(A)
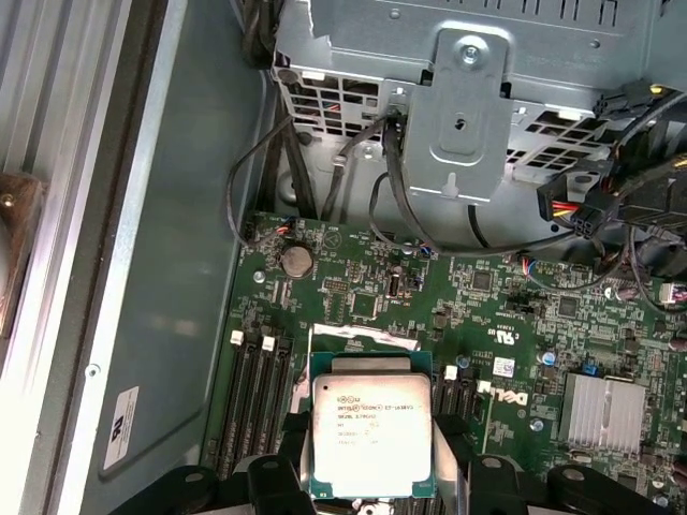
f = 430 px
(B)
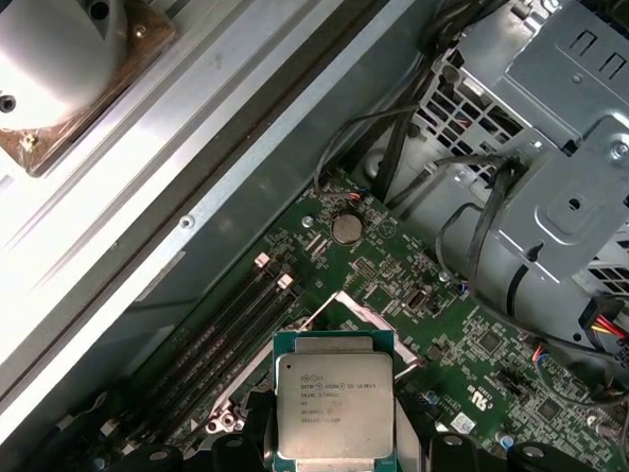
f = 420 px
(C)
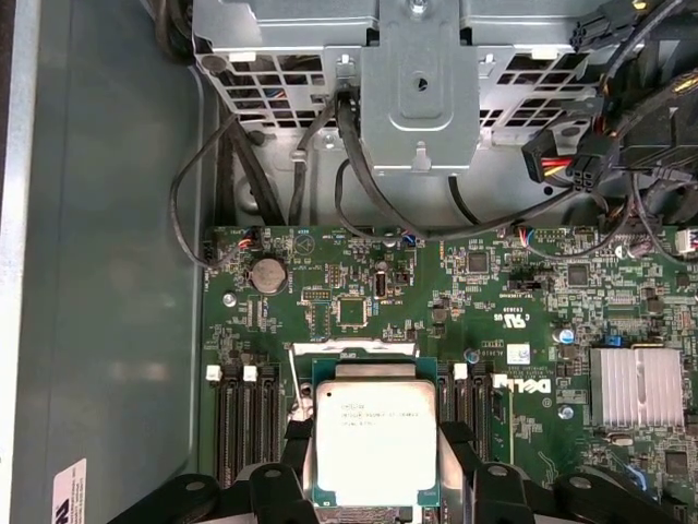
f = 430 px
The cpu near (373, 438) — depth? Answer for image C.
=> 0.149 meters
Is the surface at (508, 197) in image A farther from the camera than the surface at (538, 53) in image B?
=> yes
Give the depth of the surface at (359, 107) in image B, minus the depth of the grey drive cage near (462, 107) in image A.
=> 0.054 meters
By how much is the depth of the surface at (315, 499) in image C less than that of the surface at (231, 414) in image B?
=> 0.125 meters
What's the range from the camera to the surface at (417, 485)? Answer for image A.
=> 0.152 meters
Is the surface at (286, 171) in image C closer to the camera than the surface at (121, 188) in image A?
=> no
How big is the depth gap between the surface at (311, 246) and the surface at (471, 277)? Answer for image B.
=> 0.044 meters
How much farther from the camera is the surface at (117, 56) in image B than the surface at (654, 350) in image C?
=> 0.069 meters
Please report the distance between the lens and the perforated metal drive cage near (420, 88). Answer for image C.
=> 0.179 meters
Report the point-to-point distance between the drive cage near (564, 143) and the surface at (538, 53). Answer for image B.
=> 0.049 meters
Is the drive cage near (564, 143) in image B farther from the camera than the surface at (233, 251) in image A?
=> no
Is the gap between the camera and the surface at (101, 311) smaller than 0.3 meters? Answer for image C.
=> yes
